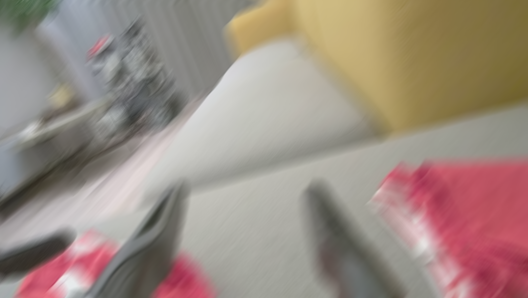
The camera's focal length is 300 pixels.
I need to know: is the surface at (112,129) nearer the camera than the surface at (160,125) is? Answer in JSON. {"estimate": false}
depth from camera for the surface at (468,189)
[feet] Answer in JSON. {"estimate_ft": 0.7}
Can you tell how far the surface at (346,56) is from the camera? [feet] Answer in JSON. {"estimate_ft": 2.8}
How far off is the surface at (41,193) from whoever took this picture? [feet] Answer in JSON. {"estimate_ft": 7.5}
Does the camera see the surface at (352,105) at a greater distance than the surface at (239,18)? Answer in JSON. {"estimate": false}
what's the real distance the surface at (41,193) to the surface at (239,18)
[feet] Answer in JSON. {"estimate_ft": 7.3}
